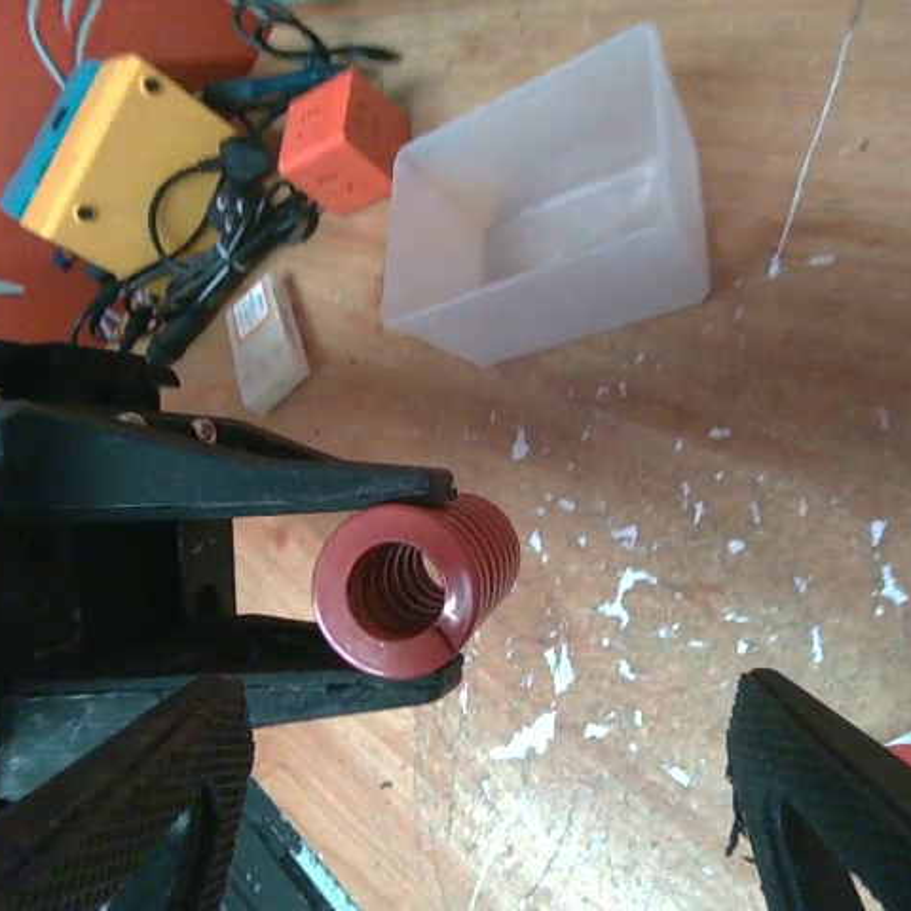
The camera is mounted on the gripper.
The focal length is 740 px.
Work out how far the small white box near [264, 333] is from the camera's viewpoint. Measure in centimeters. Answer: 50.2
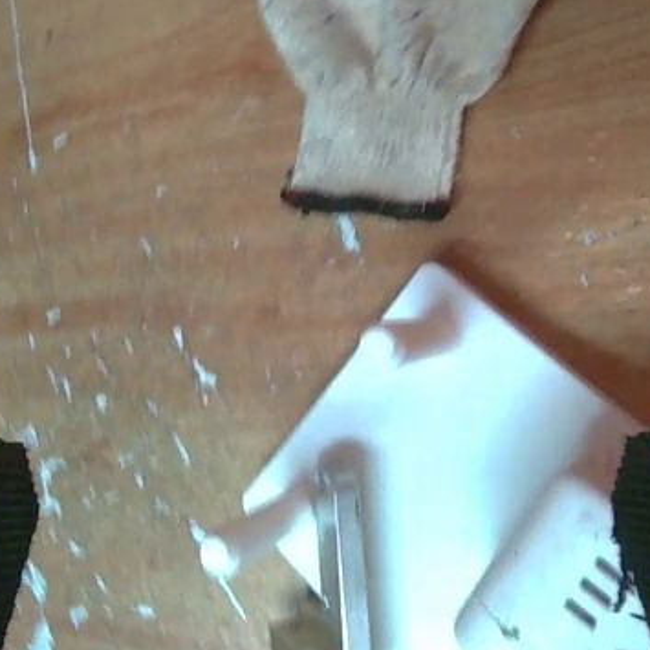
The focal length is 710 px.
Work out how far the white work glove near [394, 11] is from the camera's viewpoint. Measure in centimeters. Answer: 27.1
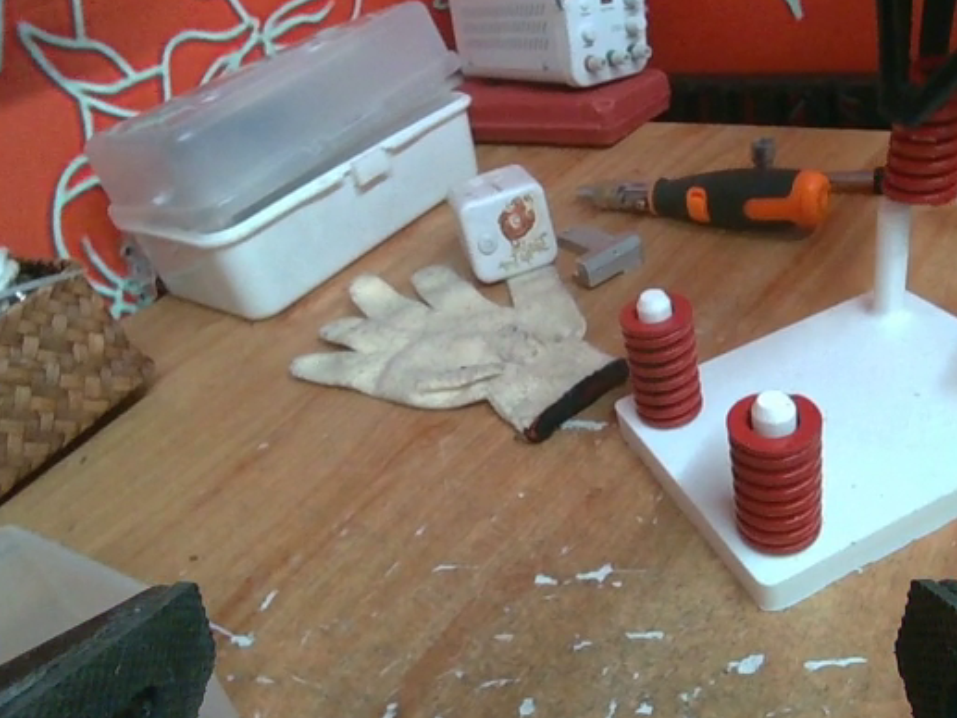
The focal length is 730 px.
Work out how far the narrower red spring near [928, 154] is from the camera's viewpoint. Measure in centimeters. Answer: 27.5
